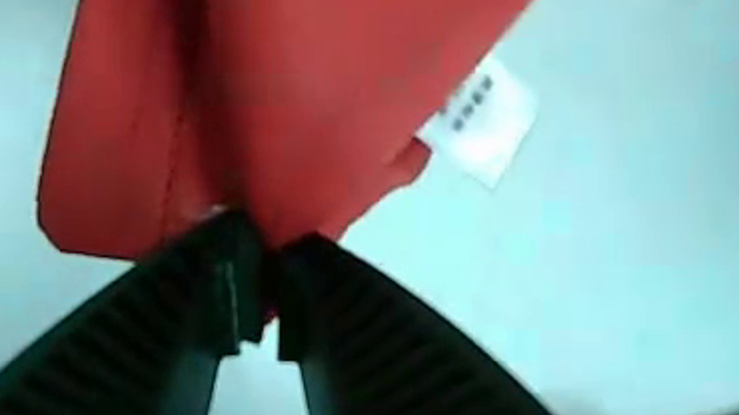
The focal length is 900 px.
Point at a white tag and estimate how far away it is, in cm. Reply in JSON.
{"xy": [480, 120], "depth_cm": 22.3}
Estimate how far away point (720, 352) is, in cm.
24.8
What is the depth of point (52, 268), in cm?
24.3
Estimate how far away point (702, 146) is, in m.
0.225
